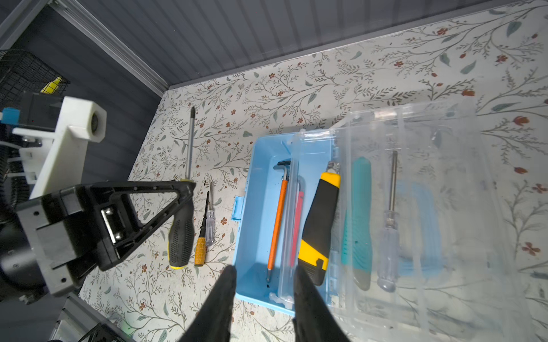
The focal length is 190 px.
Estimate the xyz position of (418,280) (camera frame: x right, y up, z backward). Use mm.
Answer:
(214, -148, -266)

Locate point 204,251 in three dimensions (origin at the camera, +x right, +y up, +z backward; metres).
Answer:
(-0.131, -0.174, -0.421)

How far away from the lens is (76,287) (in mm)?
132

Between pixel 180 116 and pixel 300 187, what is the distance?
51.1cm

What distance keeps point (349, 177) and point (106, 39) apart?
85.5 centimetres

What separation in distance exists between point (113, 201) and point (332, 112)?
0.404m

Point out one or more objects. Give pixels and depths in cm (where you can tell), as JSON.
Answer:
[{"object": "clear tray", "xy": [444, 177]}, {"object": "teal knife", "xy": [357, 221], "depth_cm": 24.5}, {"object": "clear-handled screwdriver", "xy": [390, 246]}]

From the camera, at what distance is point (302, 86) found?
19.10 inches

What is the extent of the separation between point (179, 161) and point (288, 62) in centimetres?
41.8

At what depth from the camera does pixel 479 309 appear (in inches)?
9.19

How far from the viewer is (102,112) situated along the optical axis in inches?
7.18

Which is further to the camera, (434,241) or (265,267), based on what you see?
(265,267)

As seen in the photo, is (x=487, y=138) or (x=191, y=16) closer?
(x=487, y=138)

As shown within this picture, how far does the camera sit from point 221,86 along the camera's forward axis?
24.94 inches

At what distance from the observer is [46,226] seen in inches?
4.98

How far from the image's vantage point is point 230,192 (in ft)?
1.522

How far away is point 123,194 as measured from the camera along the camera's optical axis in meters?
0.179

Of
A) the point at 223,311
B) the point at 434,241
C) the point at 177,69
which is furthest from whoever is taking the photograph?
the point at 177,69
